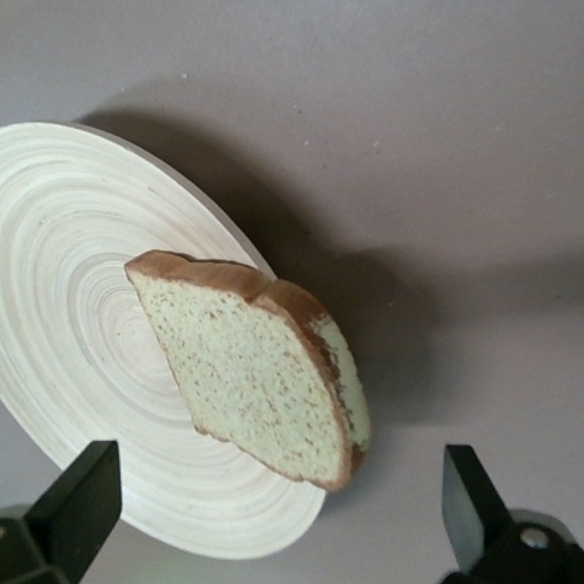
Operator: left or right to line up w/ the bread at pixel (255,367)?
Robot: left
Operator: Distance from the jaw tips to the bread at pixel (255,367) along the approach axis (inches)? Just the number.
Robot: 3.5
